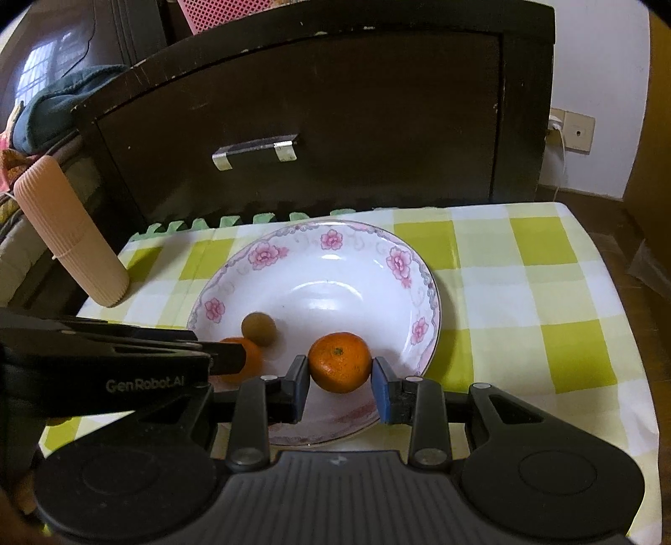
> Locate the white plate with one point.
319,294
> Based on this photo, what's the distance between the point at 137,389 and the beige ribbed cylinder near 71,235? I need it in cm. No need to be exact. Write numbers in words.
twenty-six centimetres
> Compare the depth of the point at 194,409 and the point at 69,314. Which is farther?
the point at 69,314
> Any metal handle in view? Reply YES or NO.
YES
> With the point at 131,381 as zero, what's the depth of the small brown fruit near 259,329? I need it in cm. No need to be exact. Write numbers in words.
fourteen centimetres
